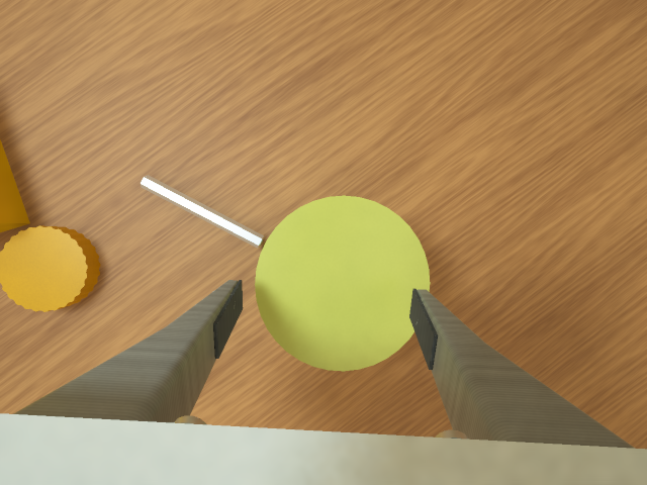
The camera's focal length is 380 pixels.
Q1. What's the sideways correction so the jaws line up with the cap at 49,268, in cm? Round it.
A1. left by 13

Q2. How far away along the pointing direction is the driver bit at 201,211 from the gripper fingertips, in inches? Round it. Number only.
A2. 3

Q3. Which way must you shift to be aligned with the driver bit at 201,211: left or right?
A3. left

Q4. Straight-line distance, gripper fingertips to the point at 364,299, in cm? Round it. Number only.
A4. 2

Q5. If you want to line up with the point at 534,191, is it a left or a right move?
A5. right

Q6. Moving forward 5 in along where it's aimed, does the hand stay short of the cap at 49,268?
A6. no

